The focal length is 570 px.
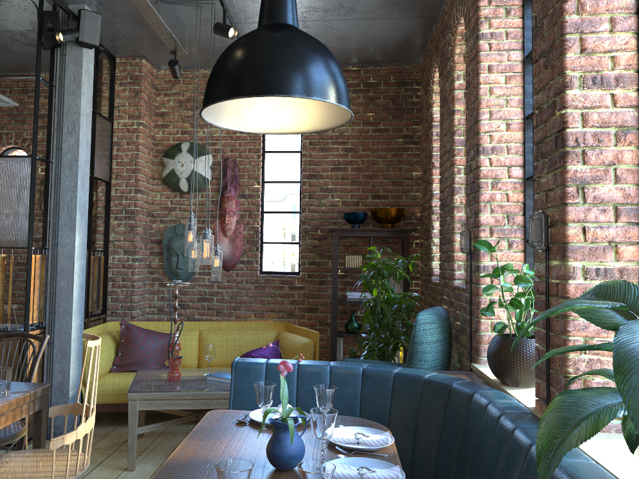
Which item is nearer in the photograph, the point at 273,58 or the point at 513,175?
the point at 273,58

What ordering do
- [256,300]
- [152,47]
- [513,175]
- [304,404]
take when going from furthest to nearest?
[256,300], [152,47], [513,175], [304,404]

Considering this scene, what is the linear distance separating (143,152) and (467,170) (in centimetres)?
323

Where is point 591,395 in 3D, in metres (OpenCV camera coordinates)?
(0.63, 0.36, 1.38)

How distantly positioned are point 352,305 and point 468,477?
128 inches

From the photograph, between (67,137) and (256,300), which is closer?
(67,137)

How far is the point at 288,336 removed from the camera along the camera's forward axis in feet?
17.0

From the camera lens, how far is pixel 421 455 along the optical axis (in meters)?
2.72

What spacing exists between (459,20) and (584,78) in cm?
201

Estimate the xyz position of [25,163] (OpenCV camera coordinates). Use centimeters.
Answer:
(-213, -55, 393)

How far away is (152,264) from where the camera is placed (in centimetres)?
564

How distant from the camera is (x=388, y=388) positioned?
9.59 feet

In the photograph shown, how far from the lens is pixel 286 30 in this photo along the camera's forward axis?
5.91 ft

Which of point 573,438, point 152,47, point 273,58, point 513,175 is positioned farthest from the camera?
point 152,47

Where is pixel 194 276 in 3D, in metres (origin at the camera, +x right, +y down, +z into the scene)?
(-1.25, 0.38, 5.63)

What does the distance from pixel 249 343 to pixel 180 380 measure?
138 centimetres

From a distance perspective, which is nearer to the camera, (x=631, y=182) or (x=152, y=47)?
(x=631, y=182)

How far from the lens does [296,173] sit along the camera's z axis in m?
5.75

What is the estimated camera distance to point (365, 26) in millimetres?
4719

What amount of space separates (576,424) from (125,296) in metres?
4.64

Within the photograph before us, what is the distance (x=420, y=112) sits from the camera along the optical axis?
559 centimetres

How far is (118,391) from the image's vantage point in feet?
14.6

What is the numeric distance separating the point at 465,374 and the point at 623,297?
5.23ft
